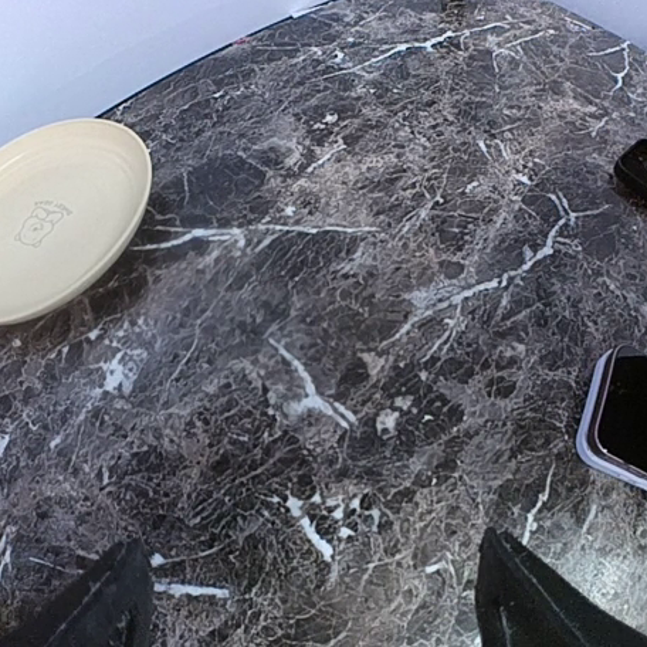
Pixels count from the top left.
[request] To drag the tan plate at (41, 217) toward the middle of the image, which side of it do you hold, left or right?
a) right
b) left
[reply] a
[request] Splitting the image down the middle and listing items per half, on which half's list, right or left, does the white phone case at (619, 470) not appear?
a) left
b) right
[reply] a
[request] Which side should I shove the tan plate at (41, 217) from, left or right, so it slides out of the frame across the more distant side edge?
a) right
b) left
[reply] b
